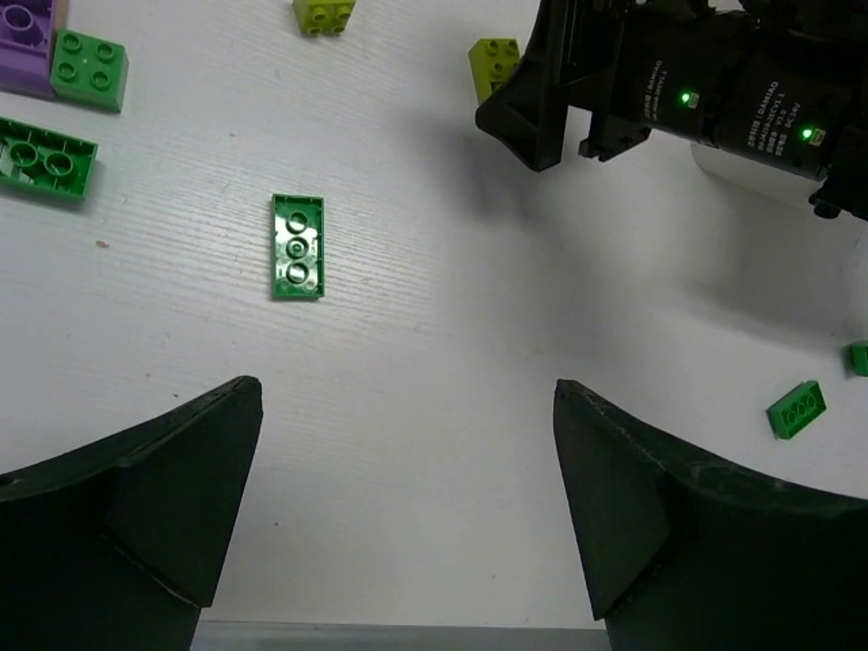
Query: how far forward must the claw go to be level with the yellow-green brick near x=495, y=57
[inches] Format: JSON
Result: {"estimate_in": 12.4}
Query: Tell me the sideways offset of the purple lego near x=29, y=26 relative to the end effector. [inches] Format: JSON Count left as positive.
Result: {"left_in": 7.9}
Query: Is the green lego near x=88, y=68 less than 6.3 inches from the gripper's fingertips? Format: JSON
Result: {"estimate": false}
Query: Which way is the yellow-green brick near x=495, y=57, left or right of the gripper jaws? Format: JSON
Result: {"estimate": "right"}
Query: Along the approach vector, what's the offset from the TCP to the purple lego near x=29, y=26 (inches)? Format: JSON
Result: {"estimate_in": 8.4}
